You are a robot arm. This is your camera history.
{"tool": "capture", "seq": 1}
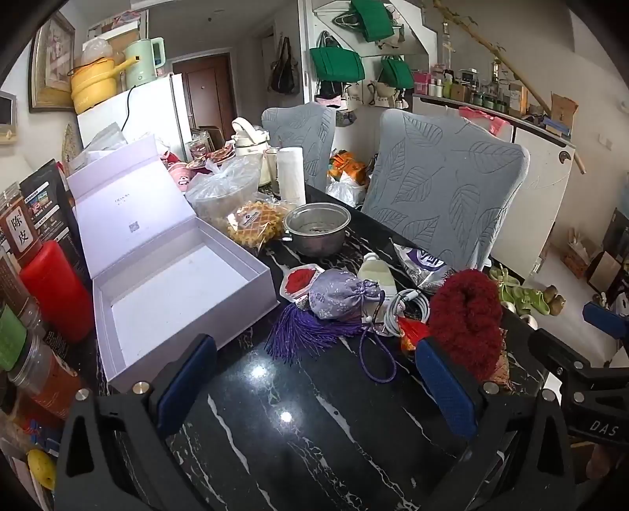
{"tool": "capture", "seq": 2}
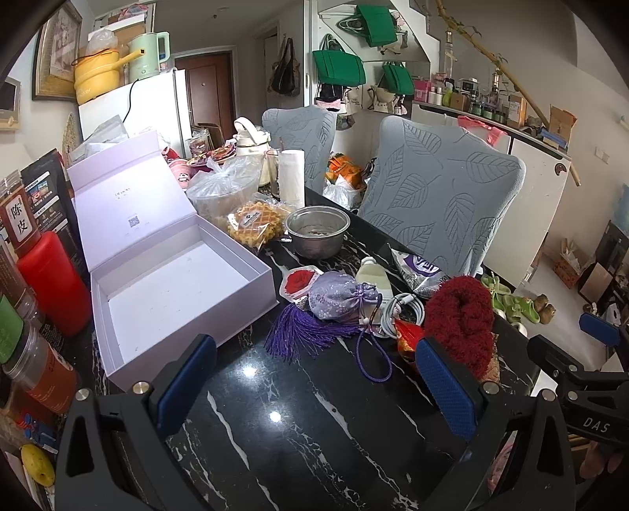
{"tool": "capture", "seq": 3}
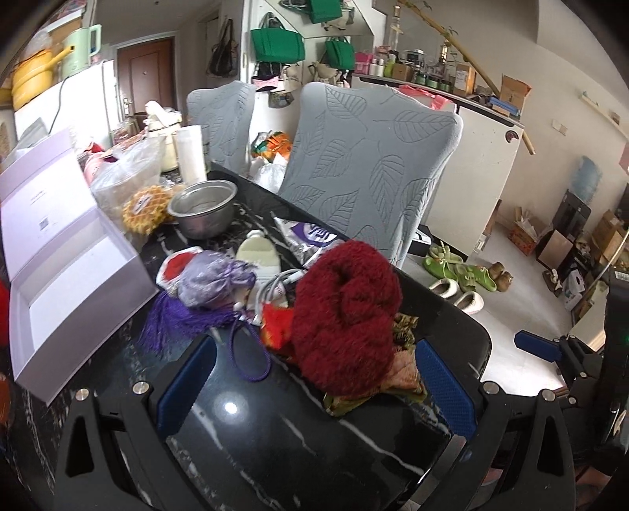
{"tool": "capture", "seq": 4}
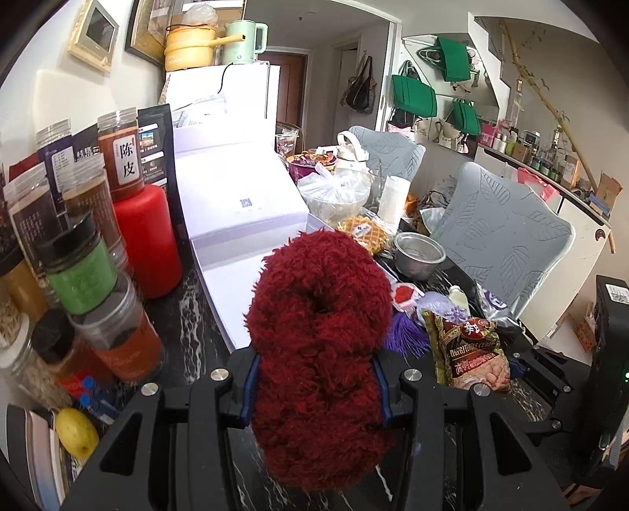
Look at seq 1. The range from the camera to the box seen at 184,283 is 33.2 cm.
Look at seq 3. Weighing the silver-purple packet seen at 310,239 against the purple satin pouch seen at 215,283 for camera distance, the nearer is the purple satin pouch.
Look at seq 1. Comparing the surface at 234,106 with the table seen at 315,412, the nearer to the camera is the table seen at 315,412.
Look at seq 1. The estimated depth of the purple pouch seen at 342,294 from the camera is 25.1 cm.
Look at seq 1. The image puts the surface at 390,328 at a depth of 24.0 cm.
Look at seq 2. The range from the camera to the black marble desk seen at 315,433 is 18.1 cm.
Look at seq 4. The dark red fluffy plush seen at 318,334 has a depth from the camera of 8.1 cm.
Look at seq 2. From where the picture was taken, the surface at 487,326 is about 17.5 cm away.
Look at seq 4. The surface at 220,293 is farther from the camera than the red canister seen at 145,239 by 7.8 cm.
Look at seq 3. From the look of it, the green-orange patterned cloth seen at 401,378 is 15.7 cm from the camera.
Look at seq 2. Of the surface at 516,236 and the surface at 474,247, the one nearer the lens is the surface at 474,247.
